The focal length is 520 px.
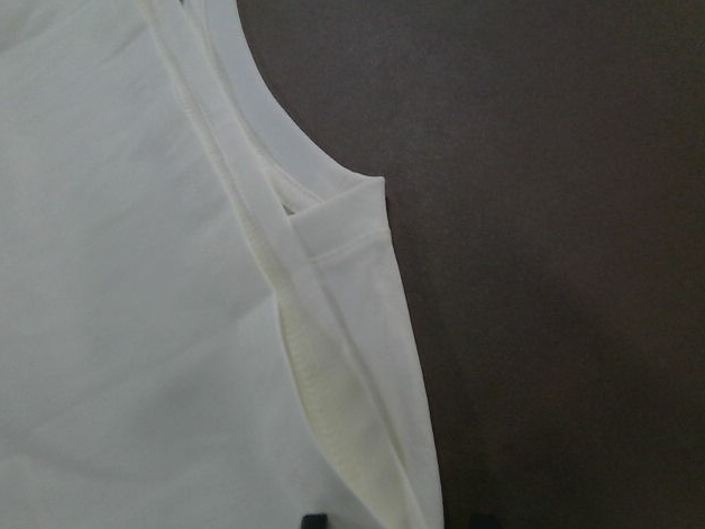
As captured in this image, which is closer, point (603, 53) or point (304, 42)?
point (603, 53)

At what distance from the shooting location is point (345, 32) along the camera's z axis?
23.9cm

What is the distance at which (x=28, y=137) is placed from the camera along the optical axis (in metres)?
0.257

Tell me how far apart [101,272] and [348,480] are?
0.436 ft

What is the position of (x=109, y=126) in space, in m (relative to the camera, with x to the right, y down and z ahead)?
(-0.115, -0.066, 0.247)

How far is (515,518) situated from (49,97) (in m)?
0.281

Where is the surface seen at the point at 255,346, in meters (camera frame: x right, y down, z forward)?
(-0.035, 0.030, 0.189)

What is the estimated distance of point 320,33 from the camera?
242mm

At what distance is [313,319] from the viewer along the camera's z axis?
0.188 metres

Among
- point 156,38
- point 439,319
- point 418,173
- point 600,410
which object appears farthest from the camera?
point 156,38

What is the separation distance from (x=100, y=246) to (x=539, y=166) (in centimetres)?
18.2

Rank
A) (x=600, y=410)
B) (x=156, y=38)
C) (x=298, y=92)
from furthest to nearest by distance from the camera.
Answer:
(x=156, y=38) > (x=298, y=92) > (x=600, y=410)

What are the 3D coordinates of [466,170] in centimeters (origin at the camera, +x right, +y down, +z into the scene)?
(4.4, -3.6, 19.9)

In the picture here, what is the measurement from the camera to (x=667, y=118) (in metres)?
0.189

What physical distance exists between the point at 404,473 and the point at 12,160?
23.5 centimetres

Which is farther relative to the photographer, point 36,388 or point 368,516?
point 36,388

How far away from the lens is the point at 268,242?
0.668 ft

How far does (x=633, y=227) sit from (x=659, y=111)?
49 millimetres

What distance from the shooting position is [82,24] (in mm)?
280

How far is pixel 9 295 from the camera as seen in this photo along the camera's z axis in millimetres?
223

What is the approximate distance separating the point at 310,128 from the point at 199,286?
82 millimetres

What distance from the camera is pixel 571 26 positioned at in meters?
0.213
